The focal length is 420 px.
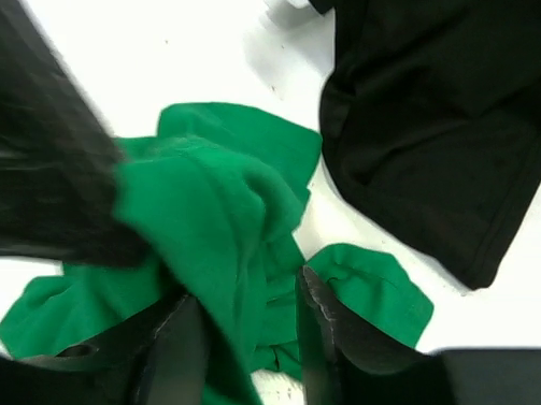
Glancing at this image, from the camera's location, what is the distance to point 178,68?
1.204ft

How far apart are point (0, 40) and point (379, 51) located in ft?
0.962

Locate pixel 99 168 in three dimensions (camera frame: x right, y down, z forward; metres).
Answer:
(-0.034, -0.007, 0.084)

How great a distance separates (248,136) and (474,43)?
0.197 metres

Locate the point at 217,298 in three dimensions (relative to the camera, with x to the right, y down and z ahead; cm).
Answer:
(-1.4, 2.5, 10.8)

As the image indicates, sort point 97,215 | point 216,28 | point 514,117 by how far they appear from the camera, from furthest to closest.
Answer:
point 216,28, point 514,117, point 97,215

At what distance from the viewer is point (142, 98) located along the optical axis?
13.86 inches

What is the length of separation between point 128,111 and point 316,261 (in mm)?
198

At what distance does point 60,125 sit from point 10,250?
3.1 cm

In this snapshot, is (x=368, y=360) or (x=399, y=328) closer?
(x=368, y=360)

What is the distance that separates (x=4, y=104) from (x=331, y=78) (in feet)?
0.993

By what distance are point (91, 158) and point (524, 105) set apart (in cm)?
36.2

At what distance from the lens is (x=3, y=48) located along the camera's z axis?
0.066 m

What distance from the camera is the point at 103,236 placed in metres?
0.093

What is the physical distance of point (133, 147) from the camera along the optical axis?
1.024 feet

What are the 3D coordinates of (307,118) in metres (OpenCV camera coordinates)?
(0.030, -0.068, 0.348)

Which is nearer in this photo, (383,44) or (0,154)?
(0,154)

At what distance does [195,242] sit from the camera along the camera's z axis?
0.095 m

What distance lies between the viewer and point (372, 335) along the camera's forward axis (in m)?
0.085

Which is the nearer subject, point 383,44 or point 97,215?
point 97,215

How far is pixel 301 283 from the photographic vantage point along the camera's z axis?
0.430ft

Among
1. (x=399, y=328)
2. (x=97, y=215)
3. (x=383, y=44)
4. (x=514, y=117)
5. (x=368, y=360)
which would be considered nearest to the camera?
(x=368, y=360)

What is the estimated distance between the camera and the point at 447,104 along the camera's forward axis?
13.41 inches
